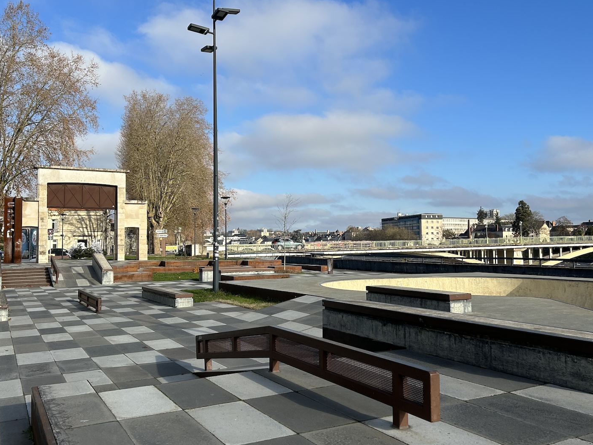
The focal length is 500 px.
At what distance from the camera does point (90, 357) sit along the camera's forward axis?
29.0 ft

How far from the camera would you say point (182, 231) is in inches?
2345

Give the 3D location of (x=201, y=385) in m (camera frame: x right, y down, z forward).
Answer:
(-1.04, 1.78, 5.52)

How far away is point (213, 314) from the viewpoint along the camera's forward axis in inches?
546

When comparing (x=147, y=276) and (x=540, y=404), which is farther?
(x=147, y=276)

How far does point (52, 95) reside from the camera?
3597 cm

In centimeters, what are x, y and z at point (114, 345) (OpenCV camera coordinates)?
(-356, 241, 987)

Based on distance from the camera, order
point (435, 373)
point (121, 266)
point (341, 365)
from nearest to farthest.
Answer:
point (435, 373)
point (341, 365)
point (121, 266)

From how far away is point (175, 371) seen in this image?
7.83m

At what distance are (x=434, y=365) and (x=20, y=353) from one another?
7.34 metres

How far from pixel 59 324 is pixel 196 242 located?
57.0 meters

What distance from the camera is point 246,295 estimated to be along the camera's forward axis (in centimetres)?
1703

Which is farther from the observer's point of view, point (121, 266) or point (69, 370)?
point (121, 266)

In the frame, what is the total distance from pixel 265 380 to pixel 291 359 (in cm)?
50

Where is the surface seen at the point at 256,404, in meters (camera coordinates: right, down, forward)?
(-0.38, 1.75, 4.85)

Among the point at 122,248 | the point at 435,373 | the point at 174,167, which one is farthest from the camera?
the point at 174,167

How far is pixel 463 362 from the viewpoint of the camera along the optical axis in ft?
21.5

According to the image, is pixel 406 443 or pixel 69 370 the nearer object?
pixel 406 443

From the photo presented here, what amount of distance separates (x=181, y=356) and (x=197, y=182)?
45268 millimetres

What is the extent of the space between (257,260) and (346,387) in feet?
111

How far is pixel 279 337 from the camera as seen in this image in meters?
5.73

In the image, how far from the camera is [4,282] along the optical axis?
24.3m

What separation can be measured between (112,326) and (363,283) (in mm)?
11198
